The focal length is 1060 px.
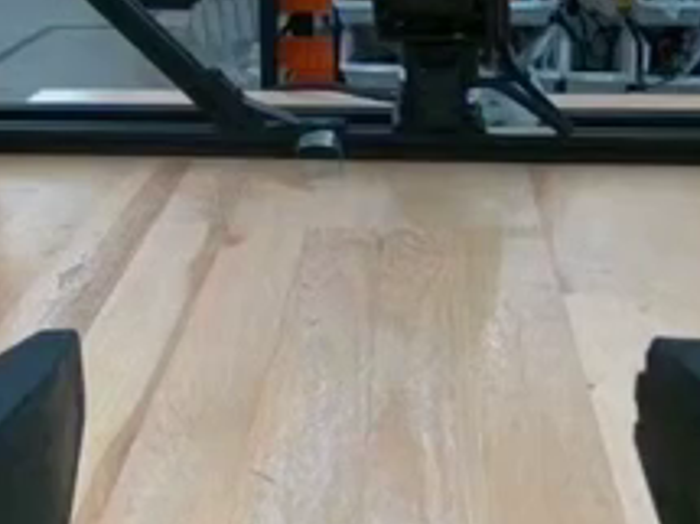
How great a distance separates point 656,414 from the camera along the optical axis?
0.104 m

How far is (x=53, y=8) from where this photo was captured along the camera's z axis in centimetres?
386.6

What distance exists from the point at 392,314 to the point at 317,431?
0.114 meters

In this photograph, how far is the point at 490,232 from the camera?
24.70 inches

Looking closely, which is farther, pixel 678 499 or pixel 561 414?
pixel 561 414

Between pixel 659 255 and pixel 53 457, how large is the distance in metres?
0.542

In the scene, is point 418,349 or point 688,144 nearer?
point 418,349

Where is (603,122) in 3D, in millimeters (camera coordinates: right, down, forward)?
(182, -103, 775)

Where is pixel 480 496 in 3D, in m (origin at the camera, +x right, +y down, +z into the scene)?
(0.046, 0.085, 0.396)

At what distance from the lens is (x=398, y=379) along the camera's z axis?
47.2 cm

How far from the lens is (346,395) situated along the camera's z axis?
0.460 metres

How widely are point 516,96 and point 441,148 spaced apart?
0.072 m

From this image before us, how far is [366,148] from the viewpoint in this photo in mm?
746

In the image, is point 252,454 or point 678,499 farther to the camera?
point 252,454

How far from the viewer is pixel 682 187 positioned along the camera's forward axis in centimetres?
70.4

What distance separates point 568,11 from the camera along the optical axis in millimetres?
2390

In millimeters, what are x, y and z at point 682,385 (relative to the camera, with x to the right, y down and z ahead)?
(30, 11, 98)

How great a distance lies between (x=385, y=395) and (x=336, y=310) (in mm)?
82

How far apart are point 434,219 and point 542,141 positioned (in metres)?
0.137

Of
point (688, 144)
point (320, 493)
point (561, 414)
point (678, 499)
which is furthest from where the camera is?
point (688, 144)

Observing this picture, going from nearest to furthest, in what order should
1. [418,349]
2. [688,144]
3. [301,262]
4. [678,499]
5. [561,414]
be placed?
[678,499] → [561,414] → [418,349] → [301,262] → [688,144]

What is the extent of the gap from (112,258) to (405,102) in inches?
10.19

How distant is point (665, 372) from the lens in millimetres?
103
